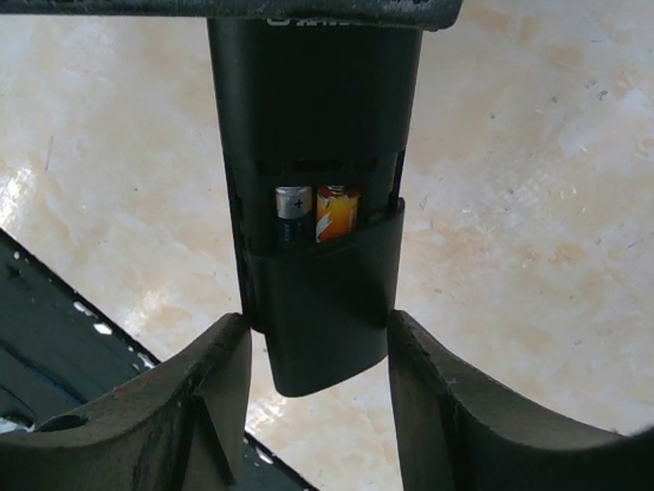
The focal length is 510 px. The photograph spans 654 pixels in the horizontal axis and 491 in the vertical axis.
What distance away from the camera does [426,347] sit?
0.108 meters

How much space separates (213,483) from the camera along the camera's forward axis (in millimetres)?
95

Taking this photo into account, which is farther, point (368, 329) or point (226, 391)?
point (368, 329)

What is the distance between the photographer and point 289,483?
1.061 feet

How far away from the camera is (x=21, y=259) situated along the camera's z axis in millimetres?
293

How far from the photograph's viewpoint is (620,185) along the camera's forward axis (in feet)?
0.742

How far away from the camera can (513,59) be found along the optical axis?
214 millimetres

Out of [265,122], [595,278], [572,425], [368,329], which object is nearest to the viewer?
[572,425]

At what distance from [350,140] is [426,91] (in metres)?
0.135

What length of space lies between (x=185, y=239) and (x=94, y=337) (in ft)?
0.303

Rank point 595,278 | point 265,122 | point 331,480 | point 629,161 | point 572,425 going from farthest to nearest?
point 331,480 > point 595,278 > point 629,161 > point 265,122 > point 572,425

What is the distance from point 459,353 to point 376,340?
0.464 feet

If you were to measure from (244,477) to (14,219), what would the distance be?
20.8 cm

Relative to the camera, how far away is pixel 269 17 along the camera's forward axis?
0.073m

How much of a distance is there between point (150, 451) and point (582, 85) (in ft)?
0.722

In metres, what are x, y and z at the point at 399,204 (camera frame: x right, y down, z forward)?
(0.018, -0.010, 0.128)

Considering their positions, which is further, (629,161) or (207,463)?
(629,161)

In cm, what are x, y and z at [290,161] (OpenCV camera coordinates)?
(-0.7, -1.7, 10.4)

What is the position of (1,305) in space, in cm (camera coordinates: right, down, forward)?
(-19.5, 3.6, 30.5)

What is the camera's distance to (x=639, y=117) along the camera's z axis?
8.45 inches

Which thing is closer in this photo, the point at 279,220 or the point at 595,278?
the point at 279,220

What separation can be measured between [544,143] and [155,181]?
0.188 meters

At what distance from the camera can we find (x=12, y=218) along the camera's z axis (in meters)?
0.284
